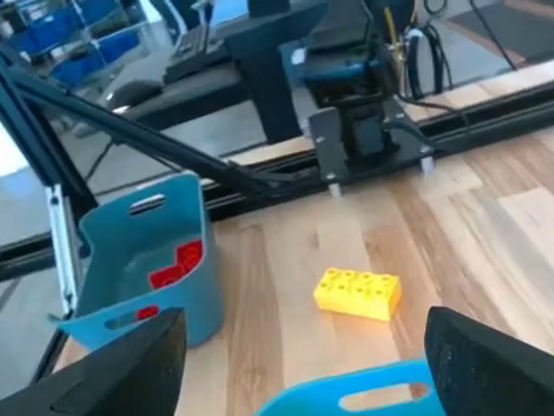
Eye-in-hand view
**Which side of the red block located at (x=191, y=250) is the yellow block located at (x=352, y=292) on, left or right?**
right

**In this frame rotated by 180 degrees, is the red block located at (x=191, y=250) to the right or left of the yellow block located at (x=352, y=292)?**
right

